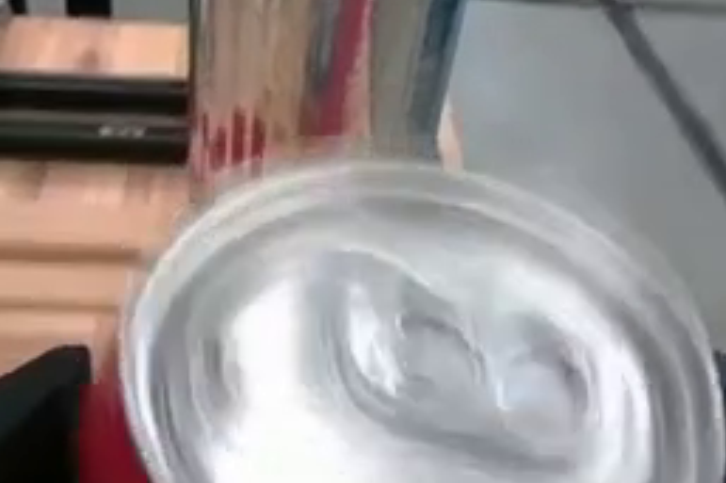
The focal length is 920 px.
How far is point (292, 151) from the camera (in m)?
0.175
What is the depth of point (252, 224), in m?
0.092
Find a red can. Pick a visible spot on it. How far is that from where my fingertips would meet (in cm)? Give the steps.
Where the fingertips would meet: at (388, 380), depth ≈ 10.9 cm
Red can: at (402, 425), depth ≈ 7.9 cm
Forward = object depth - fingertip depth = 7.9 - 10.9 = -3.0 cm
Right of the fingertips ≈ -0.2 cm
Down from the fingertips ≈ -0.1 cm
Distance = sqrt(forward^2 + right^2 + down^2) = sqrt((-3.0)^2 + (-0.2)^2 + (-0.1)^2) = 3.0 cm
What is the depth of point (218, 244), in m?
0.091
